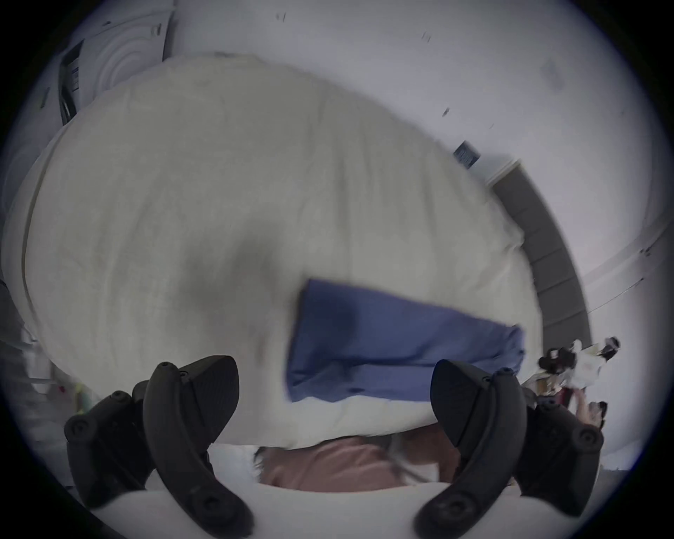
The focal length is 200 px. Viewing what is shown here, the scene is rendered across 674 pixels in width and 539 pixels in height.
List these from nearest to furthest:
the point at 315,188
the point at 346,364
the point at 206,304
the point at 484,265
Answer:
1. the point at 206,304
2. the point at 346,364
3. the point at 315,188
4. the point at 484,265

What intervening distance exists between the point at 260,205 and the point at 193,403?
24.6cm

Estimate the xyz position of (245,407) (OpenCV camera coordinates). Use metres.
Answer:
(-0.099, 0.148, 0.165)

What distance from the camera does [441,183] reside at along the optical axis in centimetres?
55.9

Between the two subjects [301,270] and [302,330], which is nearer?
[302,330]

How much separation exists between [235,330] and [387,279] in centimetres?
22.1

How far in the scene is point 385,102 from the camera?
77.0 centimetres

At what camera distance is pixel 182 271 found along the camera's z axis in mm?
176

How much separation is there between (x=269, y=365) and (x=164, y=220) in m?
0.215

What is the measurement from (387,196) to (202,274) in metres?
0.350

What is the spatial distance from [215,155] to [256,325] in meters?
0.263

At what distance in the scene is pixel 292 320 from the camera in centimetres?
21.5

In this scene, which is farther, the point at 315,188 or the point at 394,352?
the point at 315,188

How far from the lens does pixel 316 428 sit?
193mm

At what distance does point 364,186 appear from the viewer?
1.164 ft

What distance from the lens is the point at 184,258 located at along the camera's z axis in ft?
0.595

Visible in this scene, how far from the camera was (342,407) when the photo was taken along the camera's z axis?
0.207m

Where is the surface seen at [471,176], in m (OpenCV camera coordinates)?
(0.754, -0.525, 0.871)

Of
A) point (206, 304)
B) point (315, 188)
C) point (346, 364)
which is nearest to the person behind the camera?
point (206, 304)

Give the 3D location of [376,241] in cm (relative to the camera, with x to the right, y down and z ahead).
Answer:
(6.3, -4.7, 31.4)

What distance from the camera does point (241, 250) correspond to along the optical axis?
0.706ft

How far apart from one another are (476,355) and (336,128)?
2.002ft

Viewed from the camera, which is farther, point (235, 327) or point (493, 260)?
point (493, 260)
